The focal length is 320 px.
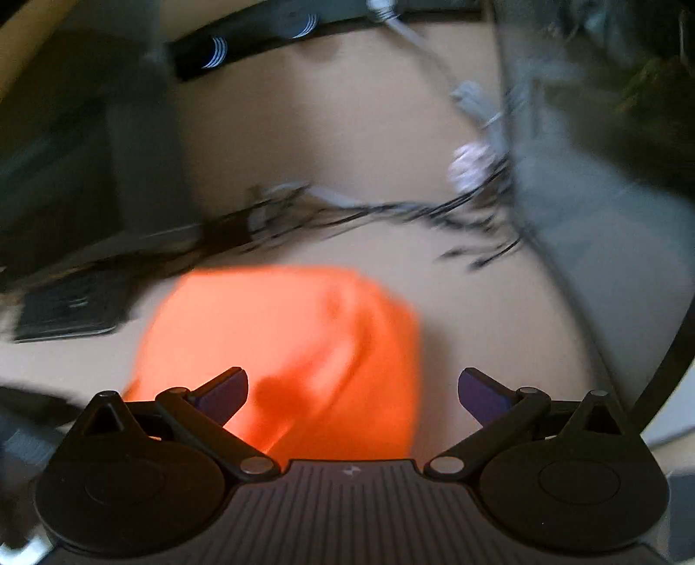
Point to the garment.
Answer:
(295,339)

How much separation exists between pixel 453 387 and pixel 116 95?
1.417 ft

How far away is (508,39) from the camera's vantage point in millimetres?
239

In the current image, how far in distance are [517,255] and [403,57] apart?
0.298 metres

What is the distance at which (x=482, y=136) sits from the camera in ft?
1.301

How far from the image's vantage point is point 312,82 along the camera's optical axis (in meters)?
0.377

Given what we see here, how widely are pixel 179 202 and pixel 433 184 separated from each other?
34.7 cm

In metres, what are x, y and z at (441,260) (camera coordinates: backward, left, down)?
(-0.367, -0.103, -0.044)

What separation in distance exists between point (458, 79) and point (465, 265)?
25.7 centimetres

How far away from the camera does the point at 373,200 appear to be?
47.9 cm

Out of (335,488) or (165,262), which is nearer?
(335,488)

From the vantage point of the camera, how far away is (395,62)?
34.8 centimetres

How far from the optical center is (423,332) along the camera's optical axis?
0.289 metres

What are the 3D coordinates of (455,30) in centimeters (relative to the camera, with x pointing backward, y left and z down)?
(-30.1, -13.5, -35.2)

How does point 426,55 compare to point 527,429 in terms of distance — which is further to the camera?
point 426,55

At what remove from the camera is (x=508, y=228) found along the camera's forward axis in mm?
387

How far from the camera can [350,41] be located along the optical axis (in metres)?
0.335
